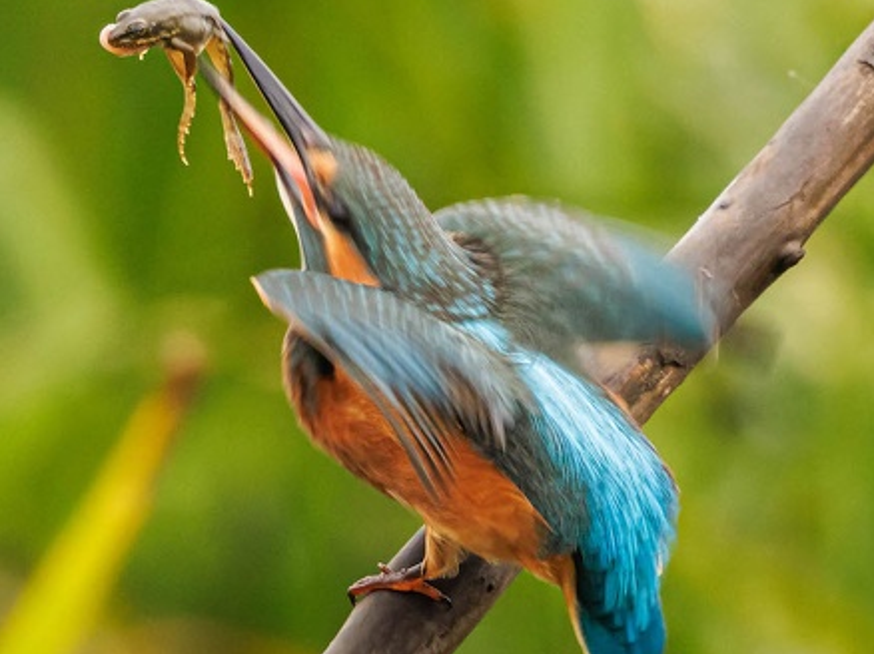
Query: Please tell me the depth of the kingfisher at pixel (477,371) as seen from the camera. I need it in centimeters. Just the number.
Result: 62.1
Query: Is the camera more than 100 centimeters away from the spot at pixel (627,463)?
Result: no
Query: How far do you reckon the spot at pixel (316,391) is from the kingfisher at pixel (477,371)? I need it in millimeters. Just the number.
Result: 56
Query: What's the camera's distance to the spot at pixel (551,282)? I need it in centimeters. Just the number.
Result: 68.6
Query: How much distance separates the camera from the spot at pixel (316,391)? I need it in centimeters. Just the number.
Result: 66.7
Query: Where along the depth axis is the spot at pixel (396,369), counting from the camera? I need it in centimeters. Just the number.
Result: 60.0
